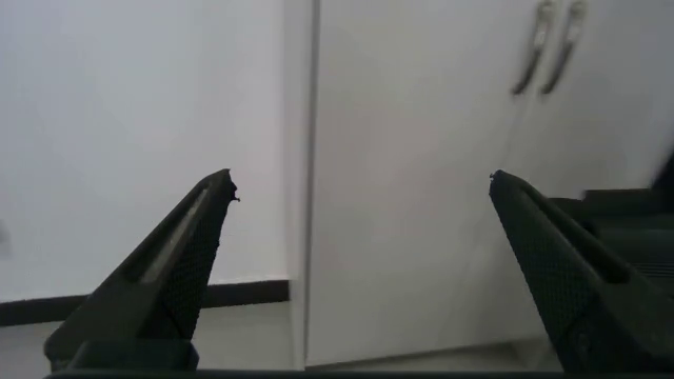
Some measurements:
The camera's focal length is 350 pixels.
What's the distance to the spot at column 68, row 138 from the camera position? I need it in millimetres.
617 millimeters.
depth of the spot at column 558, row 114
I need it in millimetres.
440 millimeters.
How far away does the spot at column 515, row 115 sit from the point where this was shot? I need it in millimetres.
428 millimeters.
